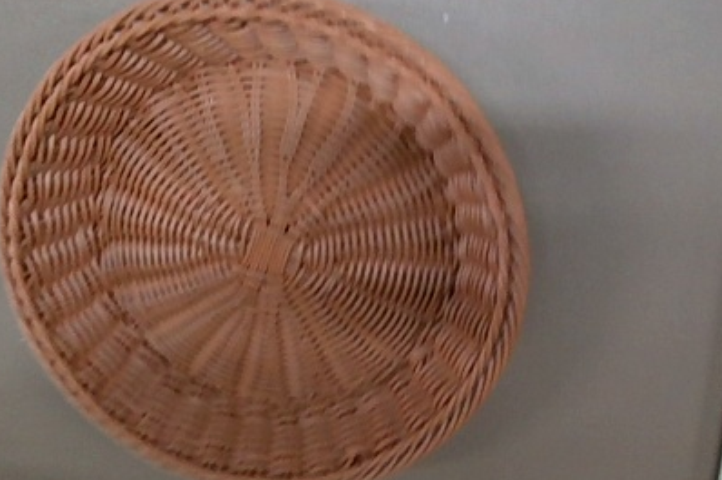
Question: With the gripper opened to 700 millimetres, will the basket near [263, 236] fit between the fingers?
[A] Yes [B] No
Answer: [A] Yes

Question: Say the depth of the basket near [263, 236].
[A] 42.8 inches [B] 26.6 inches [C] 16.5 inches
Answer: [C] 16.5 inches

